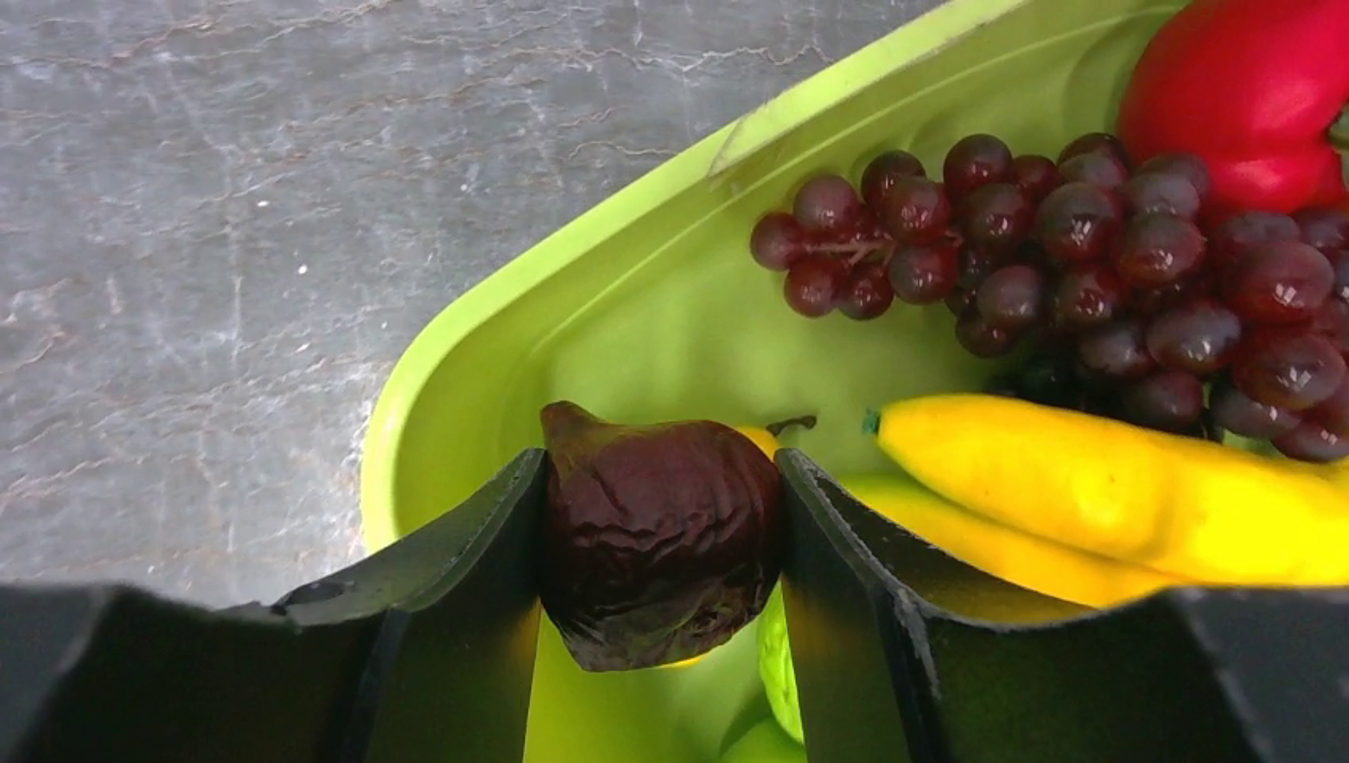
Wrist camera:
The camera defines the axes x right, y down, z forward. What's the position of the brown fig relative to it in centimetres?
(-0.1, 2.3, 12.0)
